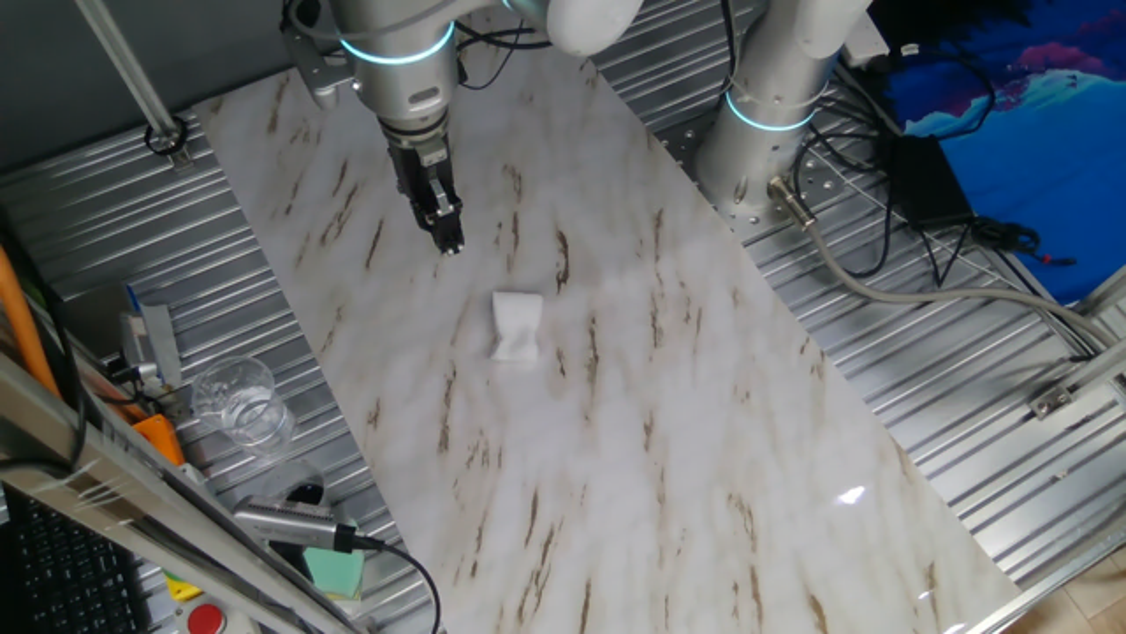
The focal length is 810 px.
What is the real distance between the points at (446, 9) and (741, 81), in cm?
50.0
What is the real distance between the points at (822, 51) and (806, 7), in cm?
9.2
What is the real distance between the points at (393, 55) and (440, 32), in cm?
4.5
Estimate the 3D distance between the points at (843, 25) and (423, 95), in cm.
51.6
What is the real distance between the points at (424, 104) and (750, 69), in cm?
47.6
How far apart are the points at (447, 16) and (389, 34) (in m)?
0.057
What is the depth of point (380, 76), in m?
0.703
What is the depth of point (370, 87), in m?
0.717
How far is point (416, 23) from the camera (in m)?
0.655
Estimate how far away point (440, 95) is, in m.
0.741
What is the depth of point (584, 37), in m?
0.641
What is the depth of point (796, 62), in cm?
97.6
